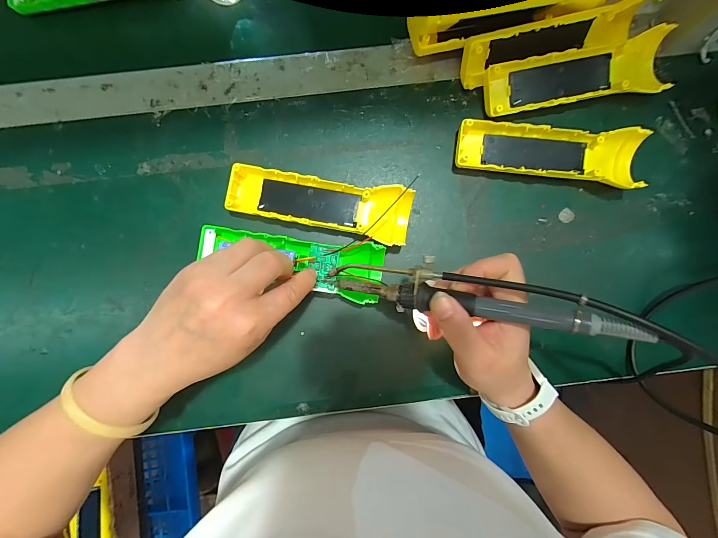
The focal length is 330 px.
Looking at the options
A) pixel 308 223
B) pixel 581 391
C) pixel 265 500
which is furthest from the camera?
pixel 581 391

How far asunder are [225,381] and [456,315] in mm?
217

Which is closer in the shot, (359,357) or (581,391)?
(359,357)

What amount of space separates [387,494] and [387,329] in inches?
5.10

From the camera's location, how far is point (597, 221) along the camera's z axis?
0.31 metres

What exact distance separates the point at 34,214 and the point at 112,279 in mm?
93

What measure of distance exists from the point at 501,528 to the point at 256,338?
0.19 m

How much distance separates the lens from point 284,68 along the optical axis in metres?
0.31

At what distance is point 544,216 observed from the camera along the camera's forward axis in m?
0.31

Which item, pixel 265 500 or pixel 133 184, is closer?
pixel 265 500

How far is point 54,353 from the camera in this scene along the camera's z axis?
298 mm

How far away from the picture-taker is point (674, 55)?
311mm

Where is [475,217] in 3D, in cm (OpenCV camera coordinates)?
(11.0, -4.9, 30.8)

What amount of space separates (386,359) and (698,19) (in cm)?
40.1

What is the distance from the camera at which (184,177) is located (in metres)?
0.31

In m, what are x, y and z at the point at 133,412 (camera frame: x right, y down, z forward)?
(-0.144, 0.092, 0.207)

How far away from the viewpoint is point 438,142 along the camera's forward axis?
31.0 cm

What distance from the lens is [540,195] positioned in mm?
306

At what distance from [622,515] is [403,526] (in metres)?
0.20

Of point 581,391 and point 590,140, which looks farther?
point 581,391

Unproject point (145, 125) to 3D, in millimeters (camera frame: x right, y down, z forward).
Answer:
(-201, -136, 306)

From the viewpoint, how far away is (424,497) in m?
0.21

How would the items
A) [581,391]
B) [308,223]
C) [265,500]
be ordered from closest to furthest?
[265,500]
[308,223]
[581,391]
